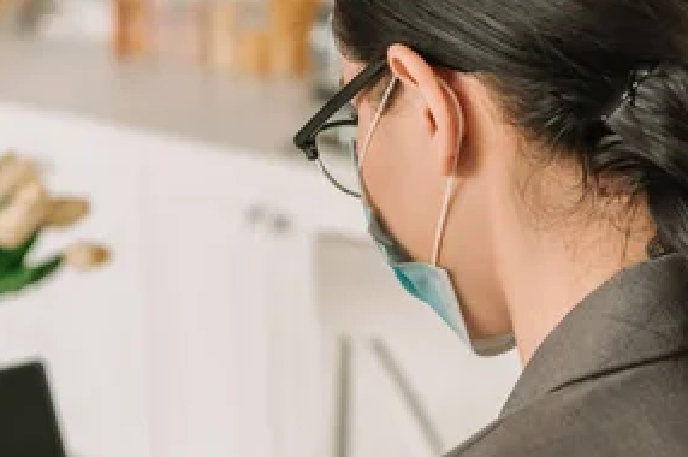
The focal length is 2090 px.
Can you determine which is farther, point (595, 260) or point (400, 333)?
point (400, 333)

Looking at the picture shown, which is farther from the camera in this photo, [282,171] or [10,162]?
[282,171]

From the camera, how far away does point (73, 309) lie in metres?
3.69

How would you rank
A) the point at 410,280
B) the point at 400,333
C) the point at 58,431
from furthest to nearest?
the point at 400,333, the point at 58,431, the point at 410,280

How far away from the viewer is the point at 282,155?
124 inches

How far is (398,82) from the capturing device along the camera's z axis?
1171 mm

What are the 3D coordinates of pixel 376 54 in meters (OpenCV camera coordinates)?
(0.02, -0.10, 1.17)

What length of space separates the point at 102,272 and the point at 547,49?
2559 mm

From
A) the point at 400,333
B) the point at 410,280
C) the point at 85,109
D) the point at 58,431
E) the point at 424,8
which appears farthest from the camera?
the point at 85,109

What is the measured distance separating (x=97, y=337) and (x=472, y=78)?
8.50 feet

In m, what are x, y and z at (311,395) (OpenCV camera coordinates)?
(-0.05, 0.26, 3.20)

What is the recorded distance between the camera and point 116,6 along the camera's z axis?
414cm

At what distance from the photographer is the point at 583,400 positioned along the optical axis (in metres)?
1.02

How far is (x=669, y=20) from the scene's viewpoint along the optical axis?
1088 mm

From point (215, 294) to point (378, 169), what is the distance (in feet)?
7.06

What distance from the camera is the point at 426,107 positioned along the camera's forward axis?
1154 mm

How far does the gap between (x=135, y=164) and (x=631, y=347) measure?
7.87 feet

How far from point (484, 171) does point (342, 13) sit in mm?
130

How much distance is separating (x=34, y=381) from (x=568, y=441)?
810 millimetres

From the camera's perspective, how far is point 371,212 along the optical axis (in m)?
1.27

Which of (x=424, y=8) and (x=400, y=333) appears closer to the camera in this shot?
(x=424, y=8)

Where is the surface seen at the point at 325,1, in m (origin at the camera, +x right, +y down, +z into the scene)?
(-0.03, -0.41, 3.77)

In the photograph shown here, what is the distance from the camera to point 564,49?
1088 mm
